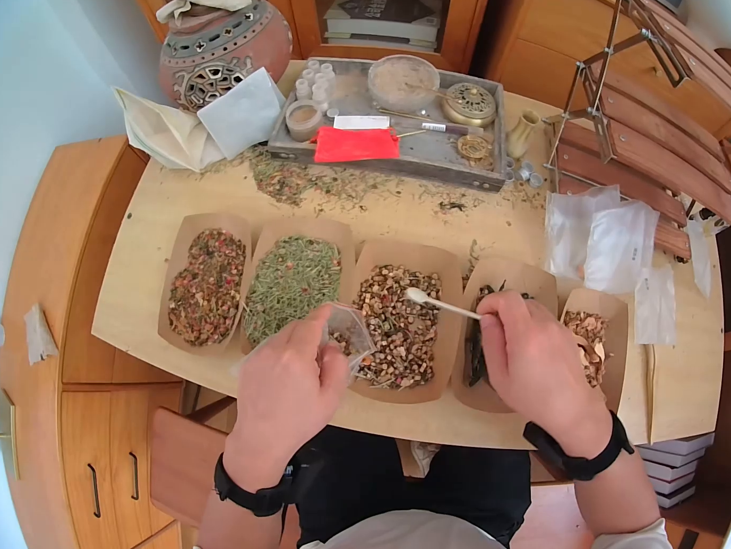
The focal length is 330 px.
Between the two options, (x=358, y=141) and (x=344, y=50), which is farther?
(x=344, y=50)

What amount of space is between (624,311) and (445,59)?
61.1 centimetres

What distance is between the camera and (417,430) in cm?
33.6

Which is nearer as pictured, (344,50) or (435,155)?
(435,155)

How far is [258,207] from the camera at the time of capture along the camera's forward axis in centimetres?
41.0

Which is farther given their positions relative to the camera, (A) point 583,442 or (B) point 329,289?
(B) point 329,289

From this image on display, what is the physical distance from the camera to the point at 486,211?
15.79 inches

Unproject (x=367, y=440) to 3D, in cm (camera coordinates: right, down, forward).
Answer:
(0.1, 32.4, 58.4)

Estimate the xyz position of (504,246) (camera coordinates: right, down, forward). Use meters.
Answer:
(0.176, -0.035, 0.388)

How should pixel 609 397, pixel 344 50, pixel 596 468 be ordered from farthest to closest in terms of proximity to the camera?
pixel 344 50 → pixel 609 397 → pixel 596 468

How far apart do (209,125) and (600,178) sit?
1.809 ft

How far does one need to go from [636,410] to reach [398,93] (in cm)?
55.9

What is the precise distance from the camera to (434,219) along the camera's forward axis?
400 mm

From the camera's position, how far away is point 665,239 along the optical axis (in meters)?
0.340

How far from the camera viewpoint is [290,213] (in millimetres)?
408

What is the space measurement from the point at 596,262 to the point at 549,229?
0.252 ft

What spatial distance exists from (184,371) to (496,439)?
384 mm

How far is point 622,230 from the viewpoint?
32.6 cm

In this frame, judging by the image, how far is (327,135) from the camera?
1.244 ft

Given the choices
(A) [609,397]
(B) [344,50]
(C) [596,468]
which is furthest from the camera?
(B) [344,50]

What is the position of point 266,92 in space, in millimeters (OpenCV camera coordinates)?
(-134, -239, 371)

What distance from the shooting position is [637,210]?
31.5 cm

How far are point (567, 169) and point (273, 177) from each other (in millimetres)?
410
